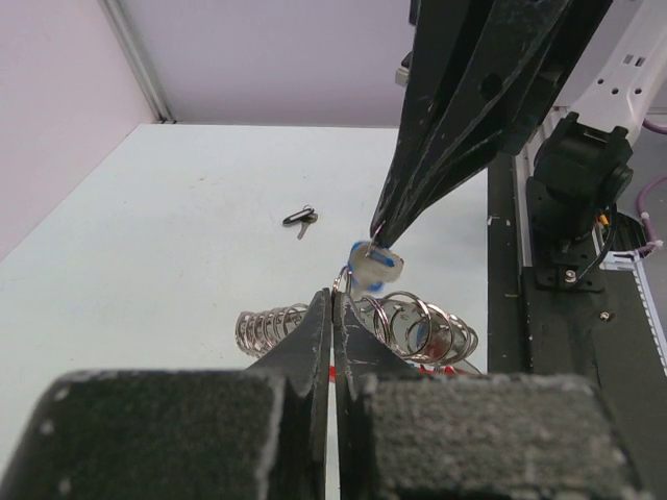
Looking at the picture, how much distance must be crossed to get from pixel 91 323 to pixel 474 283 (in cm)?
47.8

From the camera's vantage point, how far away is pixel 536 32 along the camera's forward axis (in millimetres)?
136

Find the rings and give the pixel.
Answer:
(421, 326)

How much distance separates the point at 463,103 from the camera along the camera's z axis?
0.520ft

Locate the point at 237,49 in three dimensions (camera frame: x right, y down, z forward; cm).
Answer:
(-19.4, -39.5, 78.4)

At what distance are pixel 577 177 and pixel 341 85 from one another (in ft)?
1.654

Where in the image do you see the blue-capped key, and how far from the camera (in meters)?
[375,265], 0.201 meters

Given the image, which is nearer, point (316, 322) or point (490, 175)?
point (316, 322)

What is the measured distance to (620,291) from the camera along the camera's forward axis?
1.471 ft

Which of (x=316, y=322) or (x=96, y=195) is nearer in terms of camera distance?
(x=316, y=322)

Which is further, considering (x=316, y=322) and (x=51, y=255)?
(x=51, y=255)

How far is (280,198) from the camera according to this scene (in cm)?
63.5

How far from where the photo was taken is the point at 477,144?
0.631ft

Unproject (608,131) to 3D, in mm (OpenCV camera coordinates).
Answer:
(267, -120, 398)

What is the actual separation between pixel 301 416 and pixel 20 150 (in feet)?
2.543

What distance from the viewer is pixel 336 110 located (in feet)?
2.714

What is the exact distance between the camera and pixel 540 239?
50.3 cm

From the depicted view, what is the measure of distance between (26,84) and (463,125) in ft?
2.411

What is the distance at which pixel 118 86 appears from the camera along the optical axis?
801 mm
